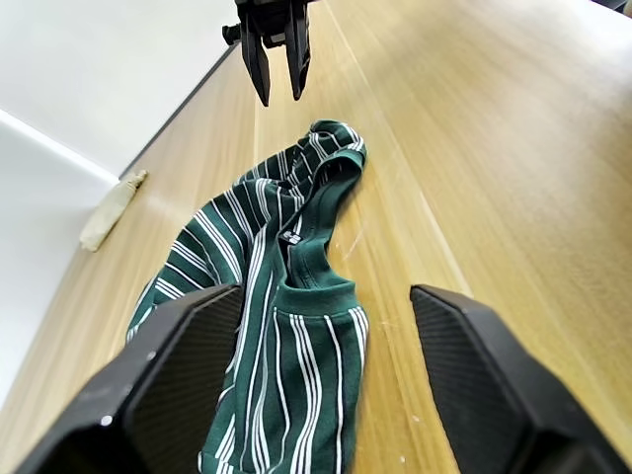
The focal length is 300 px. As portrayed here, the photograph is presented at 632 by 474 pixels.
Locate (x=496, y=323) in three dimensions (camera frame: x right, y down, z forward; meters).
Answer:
(0.039, 0.015, 0.066)

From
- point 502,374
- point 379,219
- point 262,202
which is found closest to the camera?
point 502,374

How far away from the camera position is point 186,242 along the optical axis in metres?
0.311

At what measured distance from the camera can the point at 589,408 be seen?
104 mm

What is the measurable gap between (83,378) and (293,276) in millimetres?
379

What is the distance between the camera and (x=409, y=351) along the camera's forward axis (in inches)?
6.22

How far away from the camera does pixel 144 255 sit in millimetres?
488

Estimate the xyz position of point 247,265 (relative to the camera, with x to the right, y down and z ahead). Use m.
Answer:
(-0.069, 0.008, 0.283)

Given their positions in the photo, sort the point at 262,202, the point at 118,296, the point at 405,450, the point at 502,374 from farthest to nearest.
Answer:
1. the point at 118,296
2. the point at 262,202
3. the point at 405,450
4. the point at 502,374

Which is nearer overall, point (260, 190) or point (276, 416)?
point (276, 416)

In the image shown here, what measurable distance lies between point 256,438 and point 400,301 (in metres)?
0.117

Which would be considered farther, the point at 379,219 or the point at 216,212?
the point at 216,212

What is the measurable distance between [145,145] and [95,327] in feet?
2.156

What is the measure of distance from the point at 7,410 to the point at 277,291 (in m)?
0.728

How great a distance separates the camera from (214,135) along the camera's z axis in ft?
1.787

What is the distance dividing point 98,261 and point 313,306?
645 mm

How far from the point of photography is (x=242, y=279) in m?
0.277

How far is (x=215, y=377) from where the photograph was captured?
7.8cm

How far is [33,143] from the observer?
2.641ft

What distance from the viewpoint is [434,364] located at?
8.3cm

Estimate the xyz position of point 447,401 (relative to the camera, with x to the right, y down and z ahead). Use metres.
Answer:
(0.032, 0.036, 0.075)

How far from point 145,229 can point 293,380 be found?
0.492m

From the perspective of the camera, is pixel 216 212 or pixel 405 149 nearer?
pixel 405 149
